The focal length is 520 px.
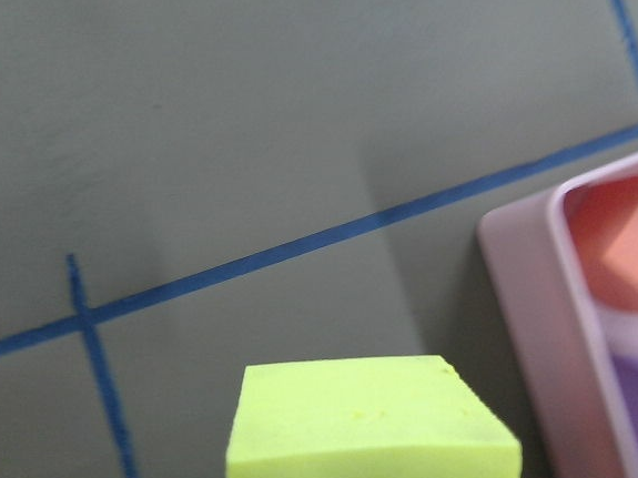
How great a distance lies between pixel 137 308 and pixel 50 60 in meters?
0.163

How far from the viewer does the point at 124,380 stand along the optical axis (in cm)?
32.6

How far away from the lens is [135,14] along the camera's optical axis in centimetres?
32.7

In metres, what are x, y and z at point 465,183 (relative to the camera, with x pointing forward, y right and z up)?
(0.365, 0.104, 0.039)

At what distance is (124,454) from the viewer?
32.6cm

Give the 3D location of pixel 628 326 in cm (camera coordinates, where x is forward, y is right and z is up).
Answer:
(38.6, 23.2, -6.6)

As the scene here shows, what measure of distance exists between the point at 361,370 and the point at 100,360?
0.236 meters

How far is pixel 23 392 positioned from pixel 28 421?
0.061 feet

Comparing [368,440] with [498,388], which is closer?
[368,440]

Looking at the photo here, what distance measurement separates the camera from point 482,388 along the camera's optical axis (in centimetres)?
36.7

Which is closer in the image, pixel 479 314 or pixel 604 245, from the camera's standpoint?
pixel 604 245

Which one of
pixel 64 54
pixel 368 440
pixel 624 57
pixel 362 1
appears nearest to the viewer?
pixel 368 440

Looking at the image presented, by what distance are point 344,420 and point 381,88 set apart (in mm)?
280

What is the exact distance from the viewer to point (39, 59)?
1.039ft

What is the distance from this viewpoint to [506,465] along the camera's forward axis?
11.0 cm

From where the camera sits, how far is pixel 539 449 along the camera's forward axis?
375mm

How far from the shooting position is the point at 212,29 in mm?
335

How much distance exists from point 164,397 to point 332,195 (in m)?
0.169

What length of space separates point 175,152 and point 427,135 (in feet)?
0.563

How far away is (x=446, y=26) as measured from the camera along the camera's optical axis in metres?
0.363

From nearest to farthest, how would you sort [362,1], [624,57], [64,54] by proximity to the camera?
1. [64,54]
2. [362,1]
3. [624,57]

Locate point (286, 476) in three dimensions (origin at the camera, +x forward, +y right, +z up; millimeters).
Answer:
(108, -7, -49)

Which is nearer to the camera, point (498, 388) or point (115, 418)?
point (115, 418)
